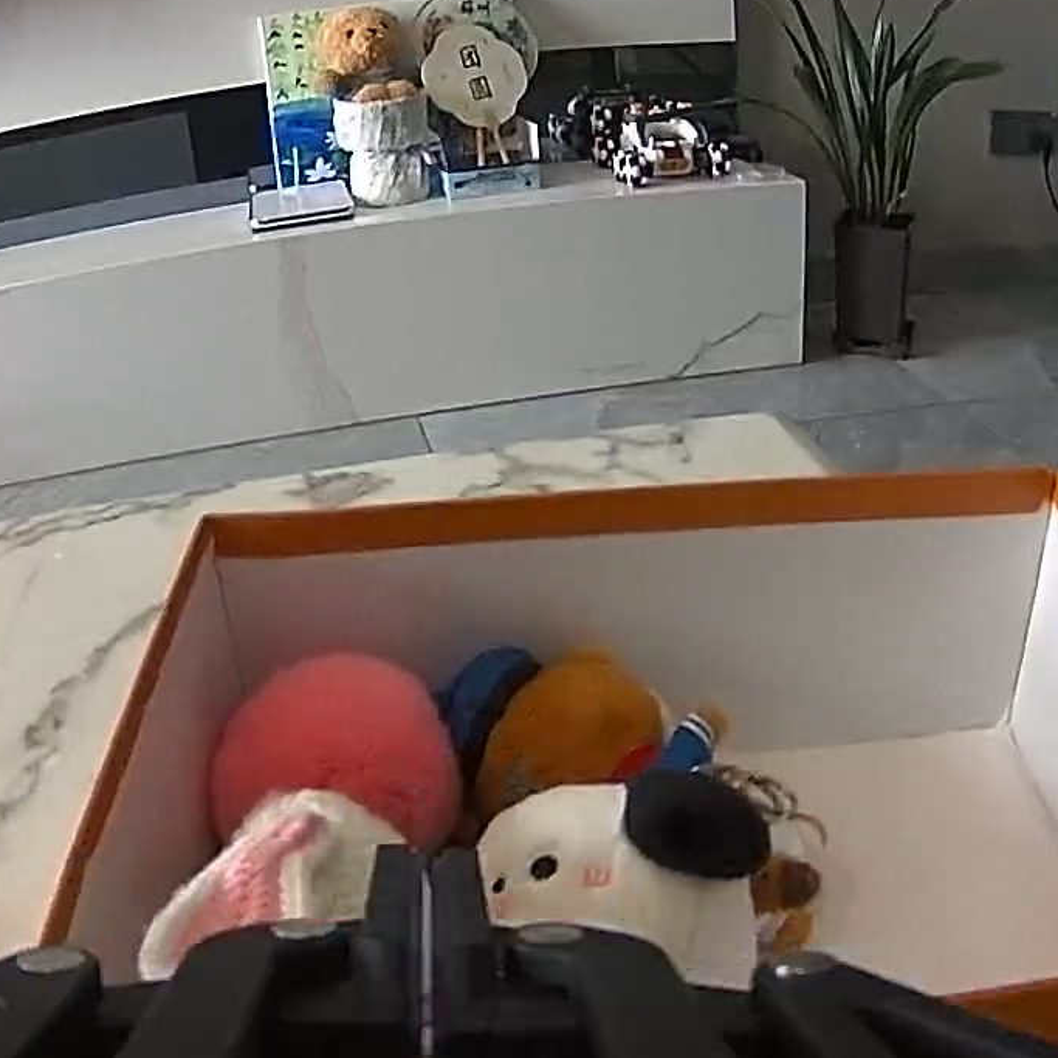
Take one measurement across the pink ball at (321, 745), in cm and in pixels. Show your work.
Real size ≈ 7.2 cm
Edge pixels: (221, 739), (454, 755)
Apparent size = √((454 − 221)² + (755 − 739)²) = 234 px
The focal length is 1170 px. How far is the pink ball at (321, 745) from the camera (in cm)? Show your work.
Depth = focal length × real size / apparent size = 1170 × 7.2 / 234 = 36.0 cm
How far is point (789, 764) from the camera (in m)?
0.411
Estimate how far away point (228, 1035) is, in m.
0.078
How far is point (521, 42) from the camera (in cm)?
162.8
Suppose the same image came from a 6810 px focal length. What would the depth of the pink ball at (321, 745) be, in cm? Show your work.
Depth = focal length × real size / apparent size = 6810 × 7.2 / 234 = 209.5 cm
